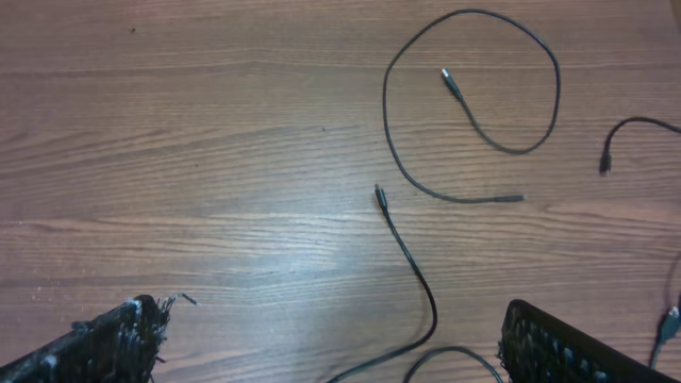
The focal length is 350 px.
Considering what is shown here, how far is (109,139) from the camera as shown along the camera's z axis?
464 mm

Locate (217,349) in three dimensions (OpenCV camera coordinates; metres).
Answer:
(-0.142, 0.189, 0.406)

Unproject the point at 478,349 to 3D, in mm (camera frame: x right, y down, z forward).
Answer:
(170, 193, 413)

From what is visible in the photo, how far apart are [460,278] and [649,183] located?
30.2cm

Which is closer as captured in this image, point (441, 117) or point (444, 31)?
point (441, 117)

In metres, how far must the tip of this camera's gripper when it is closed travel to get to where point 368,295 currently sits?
0.346

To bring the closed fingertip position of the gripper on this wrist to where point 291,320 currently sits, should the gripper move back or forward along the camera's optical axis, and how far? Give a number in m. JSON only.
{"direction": "forward", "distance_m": 0.321}

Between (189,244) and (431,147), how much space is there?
34.2cm

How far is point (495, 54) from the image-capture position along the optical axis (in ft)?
1.677

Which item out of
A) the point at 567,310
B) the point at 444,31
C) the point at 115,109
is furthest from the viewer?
the point at 444,31

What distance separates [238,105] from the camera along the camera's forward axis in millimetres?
481

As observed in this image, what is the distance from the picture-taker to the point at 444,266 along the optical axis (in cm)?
43.6

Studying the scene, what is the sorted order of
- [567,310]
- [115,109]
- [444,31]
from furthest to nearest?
[444,31] → [115,109] → [567,310]

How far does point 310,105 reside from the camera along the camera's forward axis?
483mm

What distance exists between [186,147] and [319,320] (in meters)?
0.286

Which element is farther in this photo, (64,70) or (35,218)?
(64,70)

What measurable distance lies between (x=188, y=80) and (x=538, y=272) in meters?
0.539

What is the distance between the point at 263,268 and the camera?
0.430 metres

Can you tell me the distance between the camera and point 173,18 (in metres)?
0.511

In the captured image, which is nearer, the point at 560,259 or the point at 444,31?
the point at 560,259

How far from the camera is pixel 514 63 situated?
50.9 cm

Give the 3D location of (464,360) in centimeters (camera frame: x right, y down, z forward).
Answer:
(15.2, 20.4, 41.0)

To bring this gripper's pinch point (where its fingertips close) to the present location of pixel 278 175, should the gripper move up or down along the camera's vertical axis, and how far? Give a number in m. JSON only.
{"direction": "up", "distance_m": 0.054}

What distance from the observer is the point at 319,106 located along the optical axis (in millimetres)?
483

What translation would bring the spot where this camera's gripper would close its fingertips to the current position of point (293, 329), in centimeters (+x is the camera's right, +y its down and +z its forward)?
(-5.3, 13.3, 31.9)

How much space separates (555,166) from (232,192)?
440 millimetres

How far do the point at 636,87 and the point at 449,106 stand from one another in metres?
0.285
